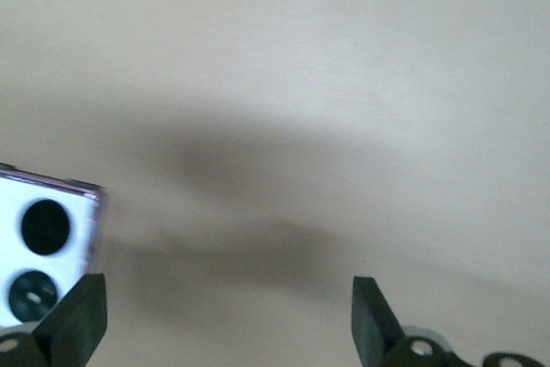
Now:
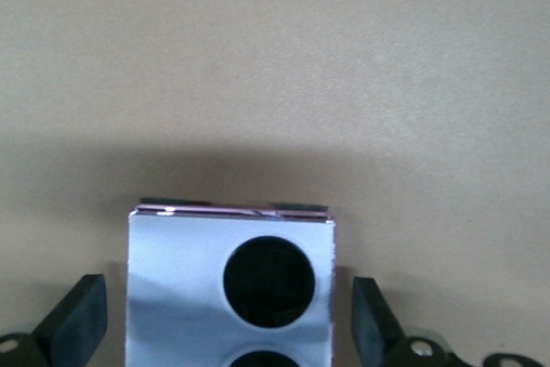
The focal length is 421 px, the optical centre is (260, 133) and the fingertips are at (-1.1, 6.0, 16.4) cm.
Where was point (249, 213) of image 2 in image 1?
[45, 182]
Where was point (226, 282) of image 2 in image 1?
[19, 223]
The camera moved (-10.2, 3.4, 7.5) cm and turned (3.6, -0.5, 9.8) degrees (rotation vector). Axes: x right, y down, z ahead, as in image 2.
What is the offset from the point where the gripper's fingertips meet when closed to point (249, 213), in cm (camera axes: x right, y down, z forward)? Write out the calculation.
Same point in image 1: (45, 182)
Lens distortion: small
Without the rotation = (45, 182) rotated by (-3.6, 0.5, -9.8) degrees = (61, 245)
Parallax in x = 61 - 249 = -188 px
Pixels from centre = 61 - 260 = -199 px
Depth = (focal length * move right - pixels from centre * move ahead) / parallax = (421 * (-10.2) - (-199) * 7.5) / (-188) = (-4294.2 - (-1492.5)) / (-188) = -2801.7 / (-188) = 14.9 cm
Right of the camera = (x - centre x) * depth / focal length = (249 - 260) * 14.9 / 421 = -0.4 cm
Down from the camera = (y - centre y) * depth / focal length = (213 - 133) * 14.9 / 421 = 2.8 cm
From the fingertips = (right, down, depth) - fingertips = (-0.4, 2.8, 14.9) - (-1.1, 6.0, 16.4) = (0.7, -3.2, -1.5) cm
Would the fingertips close on that exact spot? no
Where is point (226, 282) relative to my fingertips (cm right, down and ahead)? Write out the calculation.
Same point in image 1: (19, 223)
Lens distortion: small
Without the rotation = (19, 223) rotated by (-3.6, 0.5, -9.8) degrees = (41, 291)
Parallax in x = 41 - 226 = -185 px
Pixels from centre = 41 - 260 = -219 px
Depth = (focal length * move right - pixels from centre * move ahead) / parallax = (421 * (-10.2) - (-219) * 7.5) / (-185) = (-4294.2 - (-1642.5)) / (-185) = -2651.7 / (-185) = 14.3 cm
Right of the camera = (x - centre x) * depth / focal length = (226 - 260) * 14.3 / 421 = -1.2 cm
Down from the camera = (y - centre y) * depth / focal length = (282 - 133) * 14.3 / 421 = 5.1 cm
From the fingertips = (right, down, depth) - fingertips = (-1.2, 5.1, 14.3) - (-1.1, 6.0, 16.4) = (-0.1, -0.9, -2.1) cm
Would the fingertips close on that exact spot? maybe
